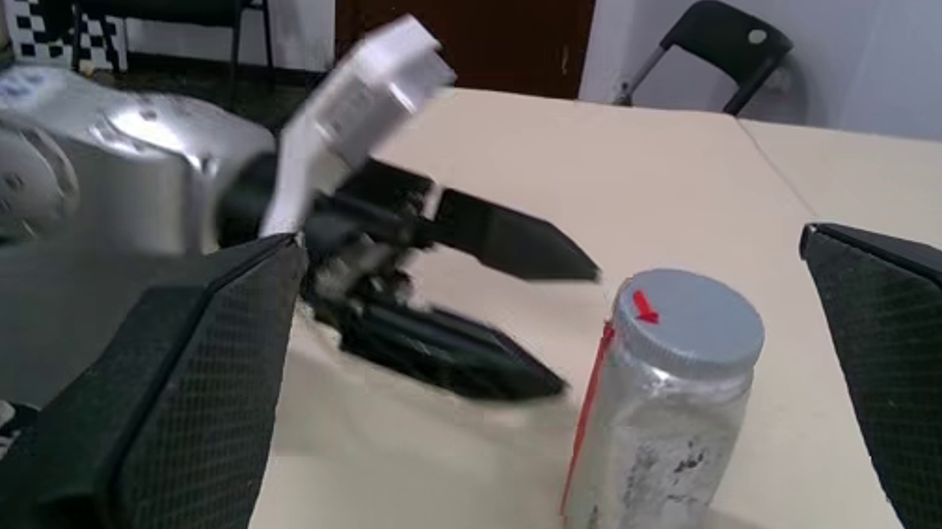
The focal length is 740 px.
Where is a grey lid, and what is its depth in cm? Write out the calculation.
Pixel: (706, 332)
Edge pixels: (616, 298), (759, 352)
Apparent size = √((759 - 616)² + (352 - 298)²) = 153 px
Real size ≈ 4.9 cm
Distance = focal length × real size / apparent size = 740 × 4.9 / 153 = 23.7 cm
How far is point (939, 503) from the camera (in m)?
0.072
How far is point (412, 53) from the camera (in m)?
0.233
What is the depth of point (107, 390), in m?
0.061
